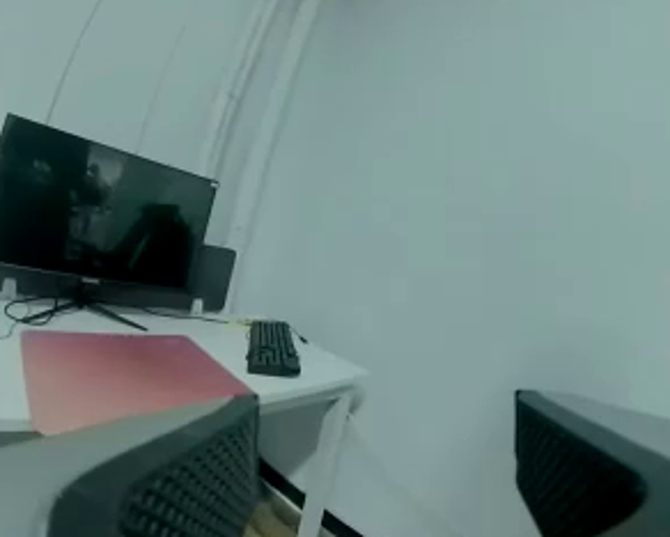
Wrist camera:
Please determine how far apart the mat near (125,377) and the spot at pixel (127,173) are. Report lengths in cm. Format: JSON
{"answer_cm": 55.6}
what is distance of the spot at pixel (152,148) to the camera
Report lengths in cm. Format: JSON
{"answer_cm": 115.9}
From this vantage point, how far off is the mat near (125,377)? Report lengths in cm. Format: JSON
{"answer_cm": 69.9}
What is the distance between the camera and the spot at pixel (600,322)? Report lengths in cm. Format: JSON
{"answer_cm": 76.5}
